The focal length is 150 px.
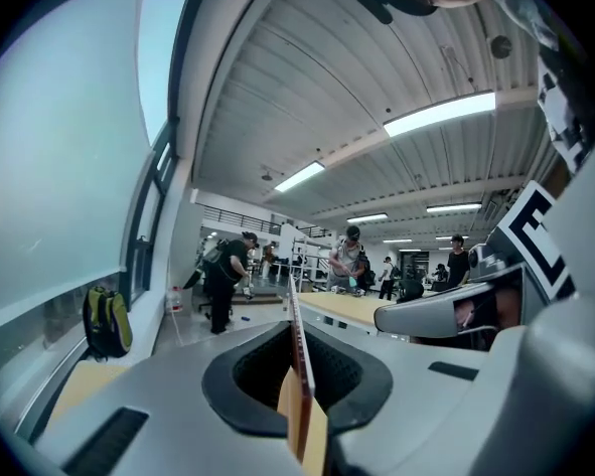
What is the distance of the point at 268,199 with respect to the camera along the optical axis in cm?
397.0

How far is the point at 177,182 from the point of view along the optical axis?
2014mm

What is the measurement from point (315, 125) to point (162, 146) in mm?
1847

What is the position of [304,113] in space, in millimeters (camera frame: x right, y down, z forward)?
(98, -1533, 1602)

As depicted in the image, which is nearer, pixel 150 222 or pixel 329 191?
pixel 150 222

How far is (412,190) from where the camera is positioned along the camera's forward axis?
9.270 ft

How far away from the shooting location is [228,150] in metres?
2.336

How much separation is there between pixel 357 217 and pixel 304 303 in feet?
11.076

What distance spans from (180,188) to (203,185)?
1.383 metres

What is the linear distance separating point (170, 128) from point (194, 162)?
1.194 m

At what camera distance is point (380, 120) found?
150.7 cm

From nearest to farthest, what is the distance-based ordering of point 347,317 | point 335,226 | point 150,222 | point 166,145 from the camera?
point 347,317 → point 166,145 → point 150,222 → point 335,226

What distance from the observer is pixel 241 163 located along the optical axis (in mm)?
2698

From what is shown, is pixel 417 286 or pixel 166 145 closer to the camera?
pixel 417 286

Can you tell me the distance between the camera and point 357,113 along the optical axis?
4.886ft

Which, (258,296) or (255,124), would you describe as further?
(258,296)

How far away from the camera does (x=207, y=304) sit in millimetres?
2384

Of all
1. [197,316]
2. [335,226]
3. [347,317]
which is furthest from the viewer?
[335,226]

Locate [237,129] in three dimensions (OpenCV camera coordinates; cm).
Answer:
(-85.1, -159.1, 188.1)

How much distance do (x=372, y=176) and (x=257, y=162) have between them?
2.179 metres

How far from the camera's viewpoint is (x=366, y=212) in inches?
167.83

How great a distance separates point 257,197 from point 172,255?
8.629ft

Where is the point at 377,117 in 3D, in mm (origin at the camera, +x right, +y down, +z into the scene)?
(954, -1459, 1476)
